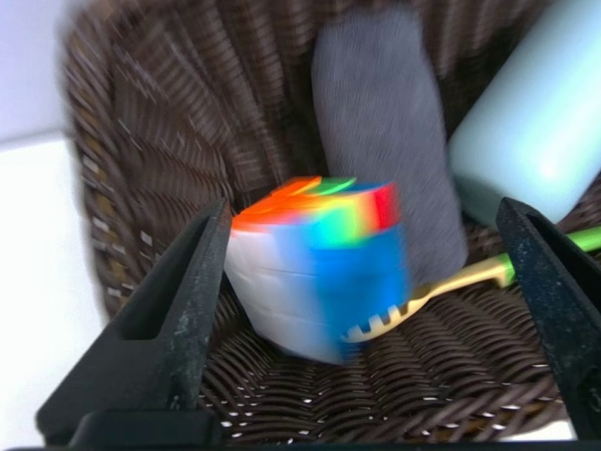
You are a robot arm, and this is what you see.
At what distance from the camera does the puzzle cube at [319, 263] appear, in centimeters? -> 16.6 cm
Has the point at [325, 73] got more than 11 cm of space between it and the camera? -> yes
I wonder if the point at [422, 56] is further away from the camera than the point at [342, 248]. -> yes
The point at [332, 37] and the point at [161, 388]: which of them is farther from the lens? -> the point at [332, 37]
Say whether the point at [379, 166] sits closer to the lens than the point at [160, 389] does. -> no
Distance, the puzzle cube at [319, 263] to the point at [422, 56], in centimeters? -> 11.2 cm
